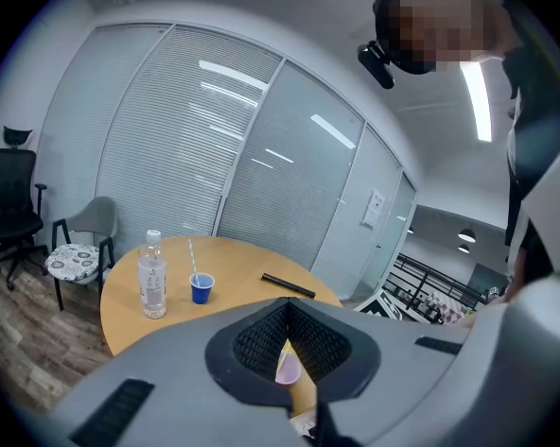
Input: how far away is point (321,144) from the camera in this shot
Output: About 1.222 meters from the camera.
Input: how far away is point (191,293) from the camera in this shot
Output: About 0.411 meters from the camera.
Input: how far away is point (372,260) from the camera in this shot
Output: About 2.032 meters from the camera.
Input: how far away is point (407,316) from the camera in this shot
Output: About 1.929 meters from the camera.
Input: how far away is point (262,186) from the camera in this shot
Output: About 1.150 meters from the camera.
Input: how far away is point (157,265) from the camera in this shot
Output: About 0.253 meters from the camera.
